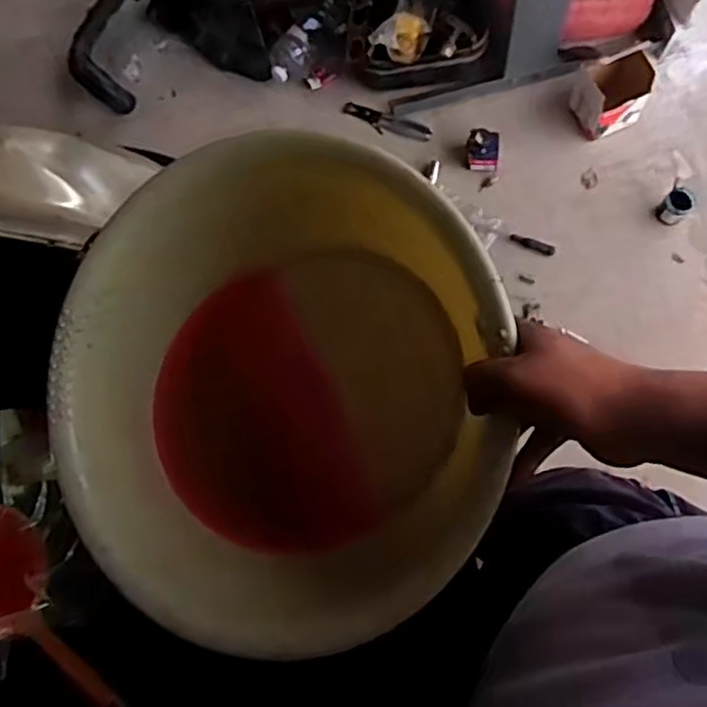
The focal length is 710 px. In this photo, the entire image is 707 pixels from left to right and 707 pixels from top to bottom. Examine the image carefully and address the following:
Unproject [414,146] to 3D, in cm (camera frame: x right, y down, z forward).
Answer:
(13.9, -47.2, 157.0)

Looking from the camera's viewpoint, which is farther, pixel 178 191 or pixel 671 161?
pixel 671 161

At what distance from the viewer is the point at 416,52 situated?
4.822 ft

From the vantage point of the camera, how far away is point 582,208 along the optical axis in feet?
4.944

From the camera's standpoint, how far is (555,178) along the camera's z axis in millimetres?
1525

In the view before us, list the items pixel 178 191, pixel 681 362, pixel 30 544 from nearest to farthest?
pixel 178 191 < pixel 30 544 < pixel 681 362

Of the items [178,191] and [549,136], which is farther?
[549,136]

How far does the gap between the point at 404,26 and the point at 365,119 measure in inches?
9.06

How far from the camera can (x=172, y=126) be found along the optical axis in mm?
1653

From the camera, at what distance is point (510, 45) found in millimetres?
1453

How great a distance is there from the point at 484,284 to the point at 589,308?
1.122 metres

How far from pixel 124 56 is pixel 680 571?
1.626m

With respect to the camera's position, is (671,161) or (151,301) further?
(671,161)

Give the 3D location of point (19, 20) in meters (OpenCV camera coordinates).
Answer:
(-0.892, -0.895, 1.857)

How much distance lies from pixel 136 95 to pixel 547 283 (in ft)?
3.401

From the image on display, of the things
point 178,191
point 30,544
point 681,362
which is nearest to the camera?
point 178,191

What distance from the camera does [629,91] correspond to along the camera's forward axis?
143.6 cm

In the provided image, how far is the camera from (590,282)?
1.494 metres

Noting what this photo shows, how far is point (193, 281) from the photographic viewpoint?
605mm

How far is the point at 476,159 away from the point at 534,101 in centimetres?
19.9

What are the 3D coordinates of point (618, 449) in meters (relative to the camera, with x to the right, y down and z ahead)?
(0.152, 0.054, 0.404)

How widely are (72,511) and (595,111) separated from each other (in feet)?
4.308

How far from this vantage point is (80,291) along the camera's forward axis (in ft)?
1.864
